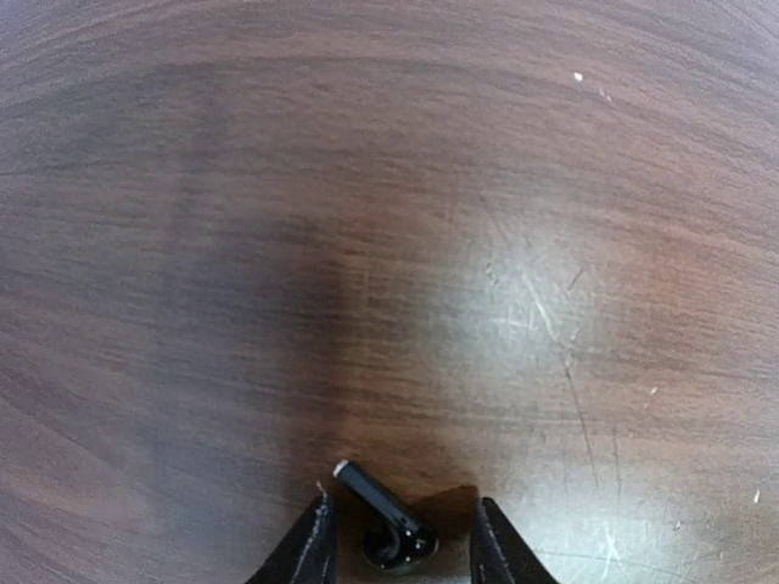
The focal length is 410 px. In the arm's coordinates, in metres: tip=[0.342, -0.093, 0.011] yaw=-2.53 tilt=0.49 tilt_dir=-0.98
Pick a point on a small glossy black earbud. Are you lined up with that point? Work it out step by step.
Small glossy black earbud: pixel (404, 540)
Going straight down, the gripper lands at: (404, 516)
Gap right in the picture ≈ 0.000 m
Gap up in the picture ≈ -0.005 m
Picture right, in the arm's axes = (cos(yaw), sin(yaw)) = (cos(-2.53), sin(-2.53)) = (-0.819, -0.574)
Picture up, in the arm's axes = (-sin(yaw), cos(yaw)) = (0.574, -0.819)
Move = gap right × picture right + gap up × picture up = 0.000 × (-0.819, -0.574) + (-0.005) × (0.574, -0.819) = (-0.003, 0.004) m
New position = tip + move = (0.342, -0.093) + (-0.003, 0.004) = (0.339, -0.089) m
Distance to move = √((-0.003)² + 0.004²) = 0.005 m
Lined up (within 0.02 m)? 0.005 < 0.02, so yes
